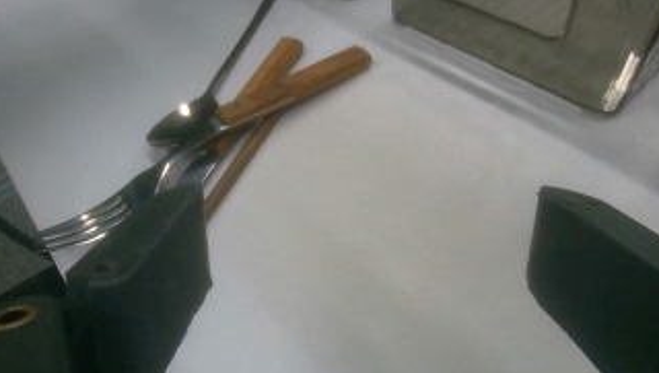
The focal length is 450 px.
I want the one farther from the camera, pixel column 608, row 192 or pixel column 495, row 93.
Pixel column 495, row 93

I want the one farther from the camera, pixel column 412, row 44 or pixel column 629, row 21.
Pixel column 412, row 44

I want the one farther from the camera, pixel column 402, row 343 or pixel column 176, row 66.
Pixel column 176, row 66

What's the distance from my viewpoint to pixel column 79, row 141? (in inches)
Approx. 10.3 inches

